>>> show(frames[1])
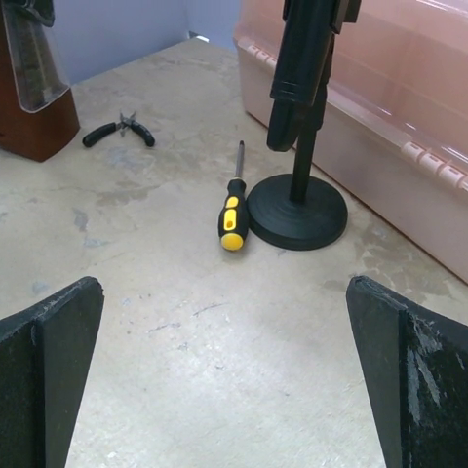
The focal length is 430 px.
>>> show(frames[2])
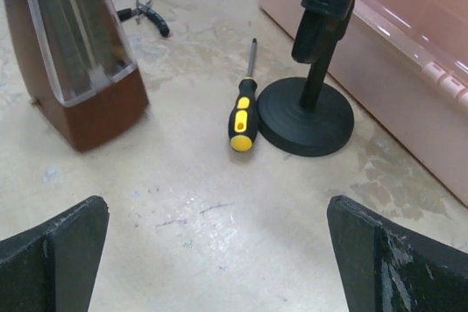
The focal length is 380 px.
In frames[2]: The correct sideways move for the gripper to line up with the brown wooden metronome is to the left.
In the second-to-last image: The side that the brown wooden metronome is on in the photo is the left.
